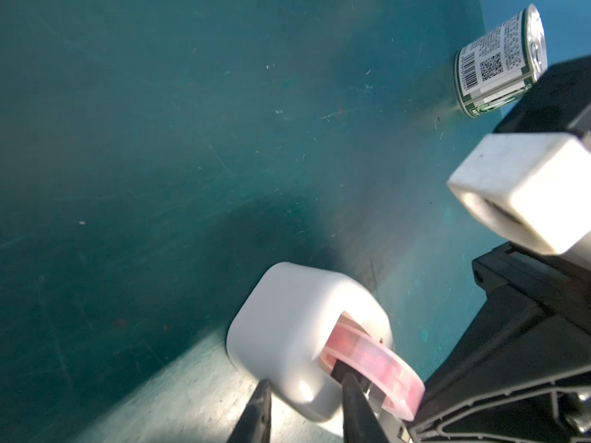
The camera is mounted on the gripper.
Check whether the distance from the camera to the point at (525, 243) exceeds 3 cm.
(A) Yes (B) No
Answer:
(A)
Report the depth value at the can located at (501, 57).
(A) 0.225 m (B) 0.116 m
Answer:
(A)
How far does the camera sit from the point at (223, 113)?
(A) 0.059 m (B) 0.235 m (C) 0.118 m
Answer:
(C)
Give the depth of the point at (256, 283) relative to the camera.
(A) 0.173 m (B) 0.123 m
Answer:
(B)
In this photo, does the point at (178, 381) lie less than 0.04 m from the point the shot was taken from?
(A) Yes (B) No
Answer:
(B)
